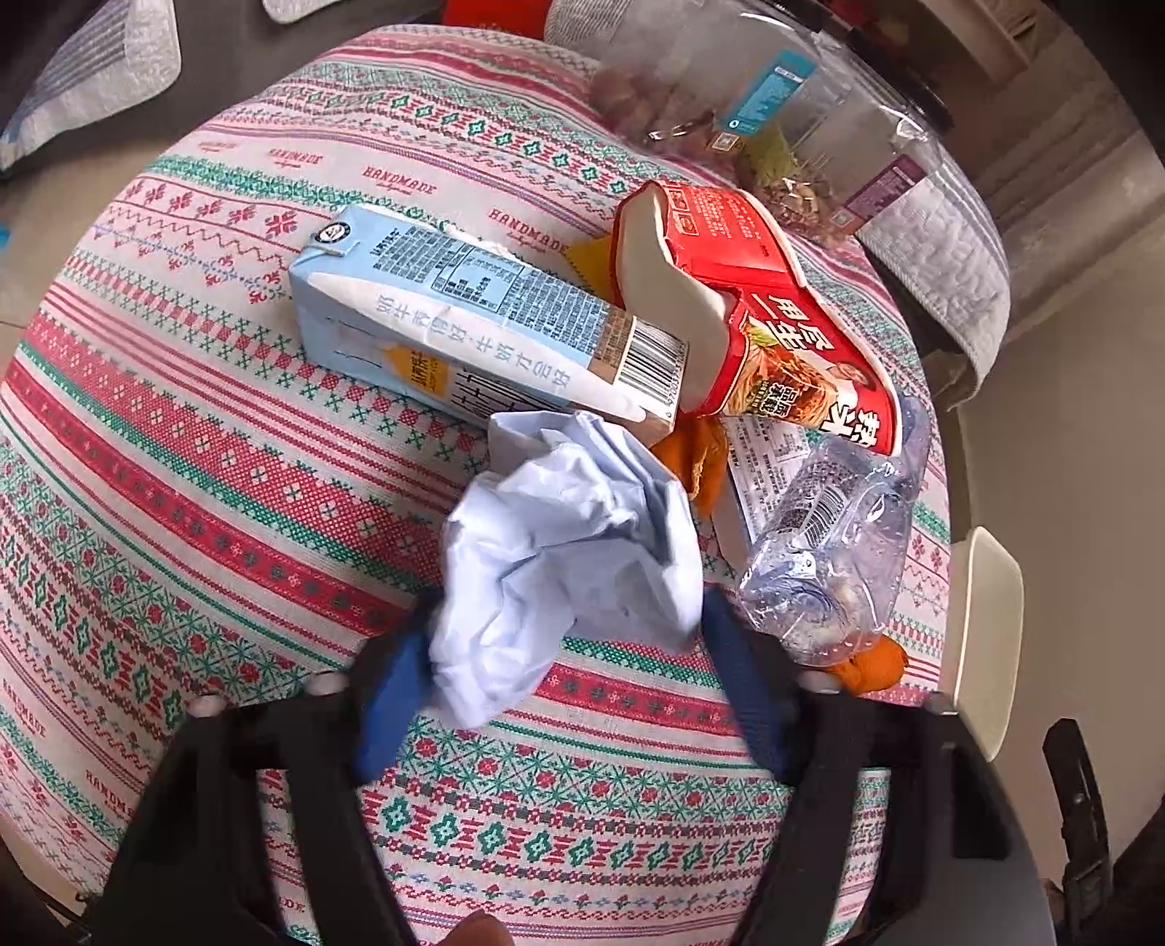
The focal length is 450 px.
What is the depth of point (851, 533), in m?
0.134
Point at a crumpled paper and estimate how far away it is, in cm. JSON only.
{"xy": [561, 539], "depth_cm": 10.5}
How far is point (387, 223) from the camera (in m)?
0.108
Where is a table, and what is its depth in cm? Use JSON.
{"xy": [219, 452], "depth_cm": 12.3}
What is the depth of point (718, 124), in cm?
20.6
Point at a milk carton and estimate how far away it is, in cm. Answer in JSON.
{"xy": [467, 321], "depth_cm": 10.8}
